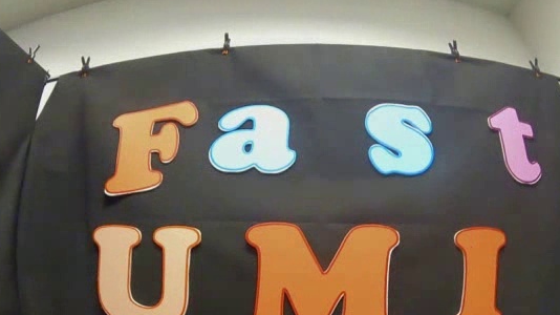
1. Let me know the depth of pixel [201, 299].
Approx. 70.8 cm.
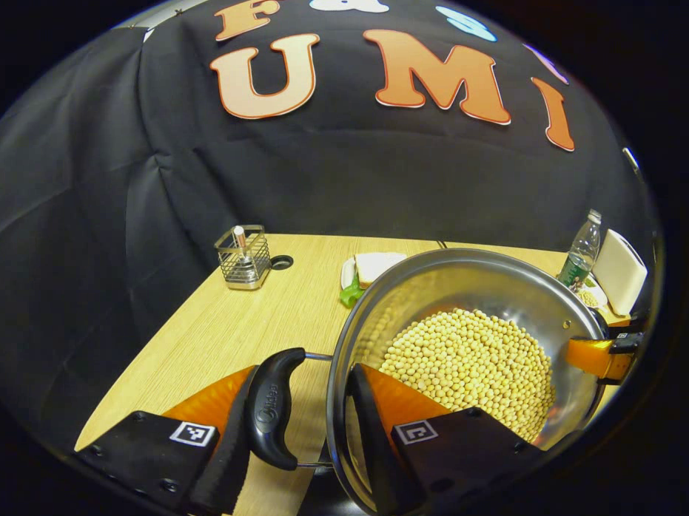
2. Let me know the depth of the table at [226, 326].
Approx. 31.7 cm.
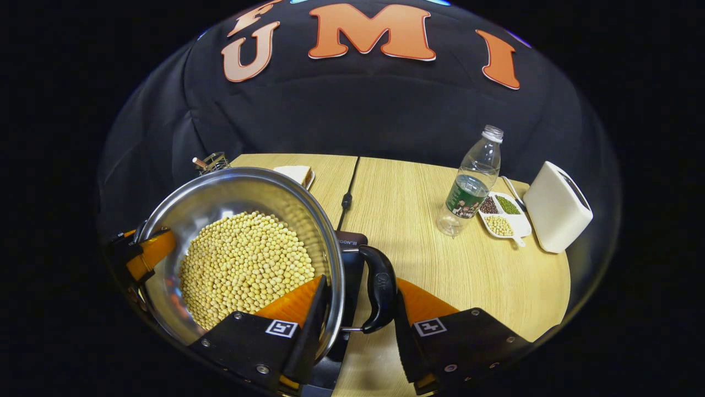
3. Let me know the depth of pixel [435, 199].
Approx. 37.1 cm.
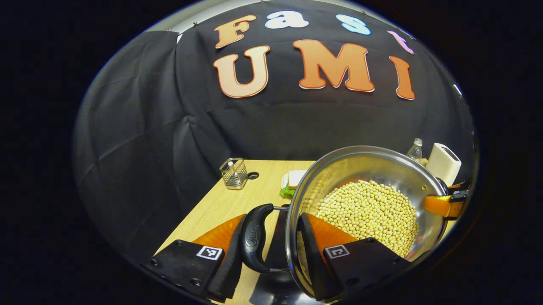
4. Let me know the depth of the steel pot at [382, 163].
Approx. 17.5 cm.
